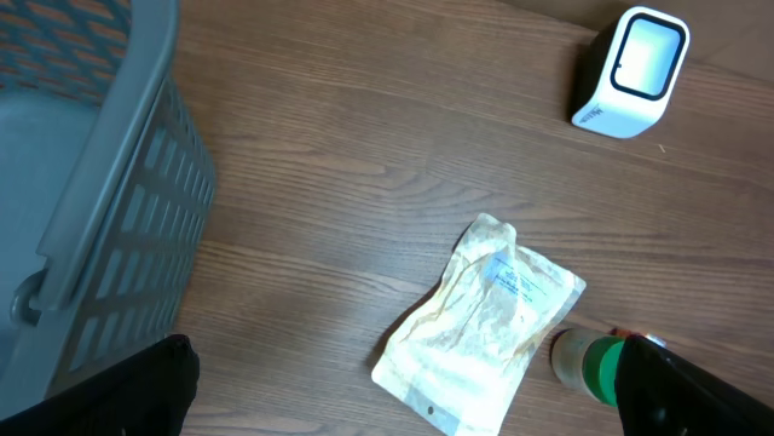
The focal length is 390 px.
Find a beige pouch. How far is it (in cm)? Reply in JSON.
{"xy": [461, 349], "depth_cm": 41.3}
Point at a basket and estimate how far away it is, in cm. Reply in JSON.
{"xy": [109, 170], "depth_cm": 15.7}
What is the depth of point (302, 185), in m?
0.44
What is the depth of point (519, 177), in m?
0.48
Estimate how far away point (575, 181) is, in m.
0.49
